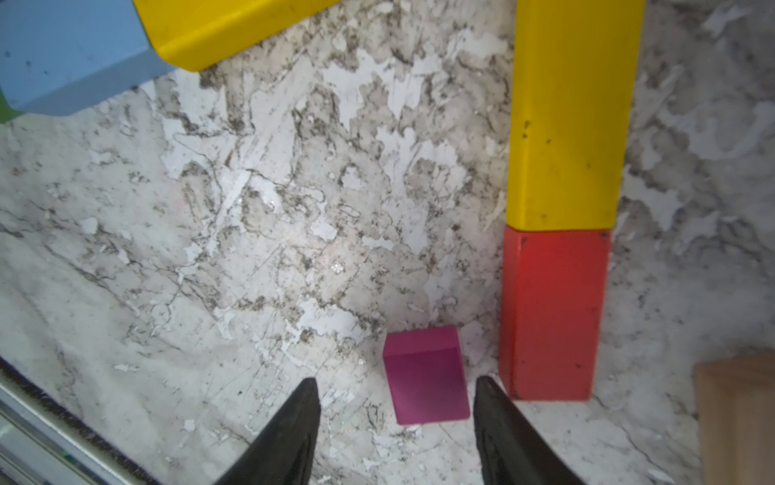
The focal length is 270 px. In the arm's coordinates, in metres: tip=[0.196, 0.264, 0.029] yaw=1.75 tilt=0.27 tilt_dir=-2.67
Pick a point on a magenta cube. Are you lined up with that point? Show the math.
Magenta cube: pixel (425, 377)
Going straight down, the gripper lands at: (393, 374)
Gap right in the image ≈ 0.012 m
Gap up in the image ≈ 0.000 m
Image right, in the arm's axes = (cos(yaw), sin(yaw)) = (cos(1.75), sin(1.75)) = (-0.178, 0.984)
Image up, in the arm's axes = (-sin(yaw), cos(yaw)) = (-0.984, -0.178)
Move = gap right * image right + gap up * image up = 0.012 * (-0.178, 0.984) + 0.000 * (-0.984, -0.178) = (-0.002, 0.012) m
New position = tip + move = (0.196, 0.264) + (-0.002, 0.012) = (0.194, 0.276) m
Length of the move = sqrt((-0.002)^2 + 0.012^2) = 0.012 m
Lined up (within 0.02 m)? 0.012 < 0.02, so yes
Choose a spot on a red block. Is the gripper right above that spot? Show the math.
Red block: pixel (554, 310)
Going straight down, the gripper lands at: (393, 374)
Gap right in the image ≈ 0.055 m
Gap up in the image ≈ 0.029 m
Image right, in the arm's axes = (cos(yaw), sin(yaw)) = (cos(1.75), sin(1.75)) = (-0.178, 0.984)
Image up, in the arm's axes = (-sin(yaw), cos(yaw)) = (-0.984, -0.178)
Move = gap right * image right + gap up * image up = 0.055 * (-0.178, 0.984) + 0.029 * (-0.984, -0.178) = (-0.038, 0.049) m
New position = tip + move = (0.196, 0.264) + (-0.038, 0.049) = (0.158, 0.313) m
Length of the move = sqrt((-0.038)^2 + 0.049^2) = 0.062 m
Lined up (within 0.02 m)? 0.062 >= 0.02, so no
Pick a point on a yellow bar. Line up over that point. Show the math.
Yellow bar: pixel (570, 112)
Going straight down, the gripper lands at: (393, 374)
Gap right in the image ≈ 0.051 m
Gap up in the image ≈ 0.087 m
Image right, in the arm's axes = (cos(yaw), sin(yaw)) = (cos(1.75), sin(1.75)) = (-0.178, 0.984)
Image up, in the arm's axes = (-sin(yaw), cos(yaw)) = (-0.984, -0.178)
Move = gap right * image right + gap up * image up = 0.051 * (-0.178, 0.984) + 0.087 * (-0.984, -0.178) = (-0.095, 0.035) m
New position = tip + move = (0.196, 0.264) + (-0.095, 0.035) = (0.101, 0.299) m
Length of the move = sqrt((-0.095)^2 + 0.035^2) = 0.101 m
Lined up already (within 0.02 m)? 0.101 >= 0.02, so no
